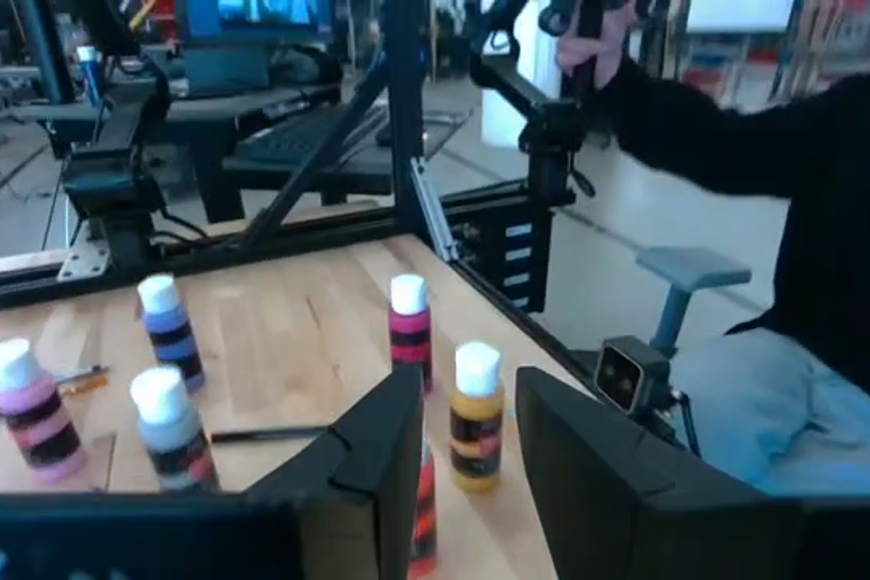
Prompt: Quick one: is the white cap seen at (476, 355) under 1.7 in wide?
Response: yes

